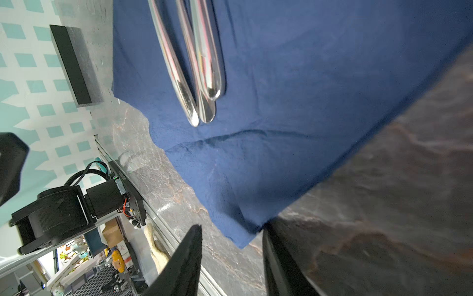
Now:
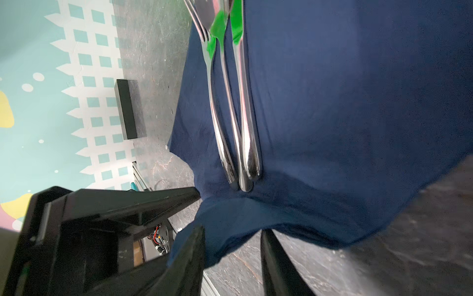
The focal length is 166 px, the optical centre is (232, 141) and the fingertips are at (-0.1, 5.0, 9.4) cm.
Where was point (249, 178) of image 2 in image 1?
[210, 100]
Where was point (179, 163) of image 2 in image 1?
[134, 116]
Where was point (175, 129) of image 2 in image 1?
[115, 61]
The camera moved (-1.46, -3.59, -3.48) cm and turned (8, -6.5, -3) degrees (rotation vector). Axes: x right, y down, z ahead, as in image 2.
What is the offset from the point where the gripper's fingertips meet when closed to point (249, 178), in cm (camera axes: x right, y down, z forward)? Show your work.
Match in image 1: (210, 100)
Lens distortion: small
With the camera's turn undone = (210, 100) rotated by (-8, 6.5, 3) degrees = (231, 124)
Shift in y = 124 - 178 = -54 px
Pixels from centre = 124 - 141 = -17 px
Depth = (focal length × move down - pixels from centre × move ahead) / shift = (166 × (-3.59) - (-17) × (-3.48)) / (-54) = (-595.94 - 59.16) / (-54) = -655.1 / (-54) = 12.1 cm
Right of the camera ≈ 1.2 cm
Down from the camera ≈ 2.5 cm
Offset = (right, down, depth) - fingertips = (1.2, 2.5, 12.1) - (-0.1, 5.0, 9.4) = (1.3, -2.5, 2.7) cm
Is that point where the fingertips would close? no
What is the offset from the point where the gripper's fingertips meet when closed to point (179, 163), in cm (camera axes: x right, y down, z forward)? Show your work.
Match in image 1: (134, 116)
Lens distortion: small, but non-square pixels can throw off triangulation
Depth ≈ 25.6 cm
Right of the camera ≈ -8.2 cm
Down from the camera ≈ 3.1 cm
Offset = (right, down, depth) - fingertips = (-8.2, 3.1, 25.6) - (-0.1, 5.0, 9.4) = (-8.1, -1.9, 16.2) cm
Is that point where the fingertips would close? no
